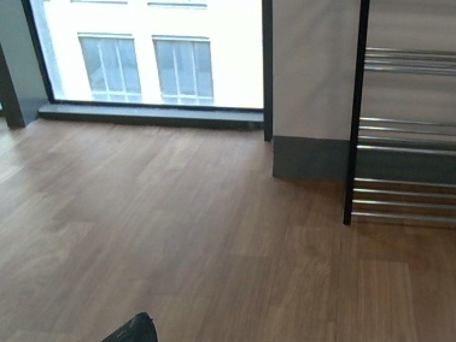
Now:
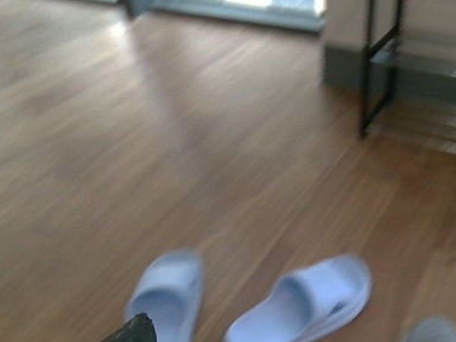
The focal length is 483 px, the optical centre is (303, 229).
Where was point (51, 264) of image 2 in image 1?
out of view
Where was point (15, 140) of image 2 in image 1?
out of view
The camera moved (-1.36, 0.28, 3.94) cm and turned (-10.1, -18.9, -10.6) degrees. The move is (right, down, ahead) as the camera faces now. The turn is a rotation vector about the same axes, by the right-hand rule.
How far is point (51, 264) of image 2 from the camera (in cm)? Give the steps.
In image 1: out of view, so can't triangulate
Depth ≈ 80.0 cm
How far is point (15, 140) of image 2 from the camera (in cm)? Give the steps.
In image 1: out of view, so can't triangulate
Depth ≈ 111.3 cm
